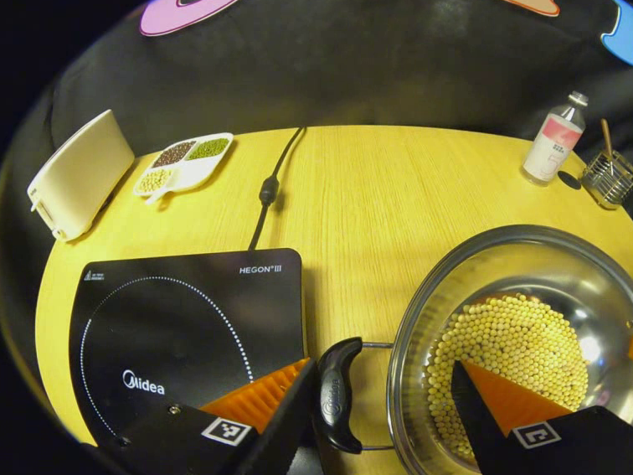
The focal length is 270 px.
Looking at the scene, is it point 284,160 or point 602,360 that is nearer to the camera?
point 602,360

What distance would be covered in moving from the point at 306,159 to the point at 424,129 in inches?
8.43

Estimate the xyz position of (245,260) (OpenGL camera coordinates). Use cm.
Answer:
(-5.7, -1.9, -20.8)

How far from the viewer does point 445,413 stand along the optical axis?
131 millimetres

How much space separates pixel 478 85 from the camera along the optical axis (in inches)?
12.36

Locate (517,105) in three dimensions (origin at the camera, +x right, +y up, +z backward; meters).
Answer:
(0.326, 0.283, -0.320)

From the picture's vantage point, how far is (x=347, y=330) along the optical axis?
0.207m

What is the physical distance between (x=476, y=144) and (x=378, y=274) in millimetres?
329

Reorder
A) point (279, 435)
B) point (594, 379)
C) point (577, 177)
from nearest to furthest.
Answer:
point (279, 435), point (594, 379), point (577, 177)

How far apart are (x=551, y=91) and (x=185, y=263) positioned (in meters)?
0.600

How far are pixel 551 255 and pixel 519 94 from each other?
36.9 cm

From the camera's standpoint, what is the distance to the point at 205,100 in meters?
0.388

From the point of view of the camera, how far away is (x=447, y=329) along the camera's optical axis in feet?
0.563

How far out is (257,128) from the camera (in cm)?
44.4

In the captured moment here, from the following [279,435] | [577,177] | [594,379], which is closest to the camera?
[279,435]

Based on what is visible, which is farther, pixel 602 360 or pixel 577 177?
pixel 577 177

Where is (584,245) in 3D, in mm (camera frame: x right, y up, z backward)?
(214, -2, -136)

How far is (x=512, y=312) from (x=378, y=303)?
4.66 inches

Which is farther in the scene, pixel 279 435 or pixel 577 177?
pixel 577 177

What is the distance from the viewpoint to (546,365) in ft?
0.442

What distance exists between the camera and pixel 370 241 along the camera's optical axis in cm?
26.4

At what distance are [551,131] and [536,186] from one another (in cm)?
10.8

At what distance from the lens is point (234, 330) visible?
170 millimetres
